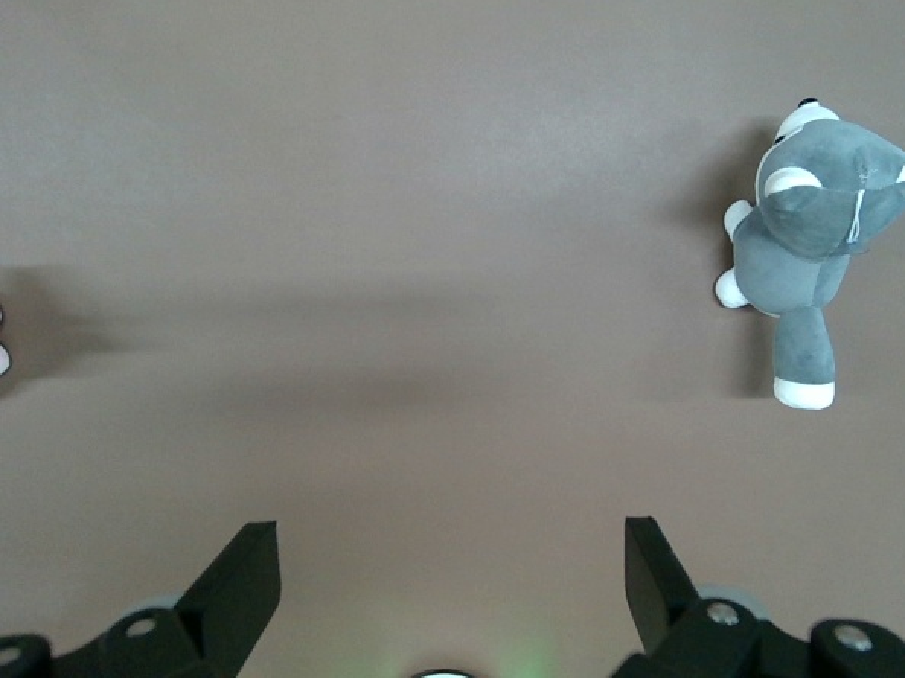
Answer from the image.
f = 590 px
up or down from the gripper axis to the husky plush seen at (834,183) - up
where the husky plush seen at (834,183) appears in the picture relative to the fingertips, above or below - above
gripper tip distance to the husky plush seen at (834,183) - 17.3 inches
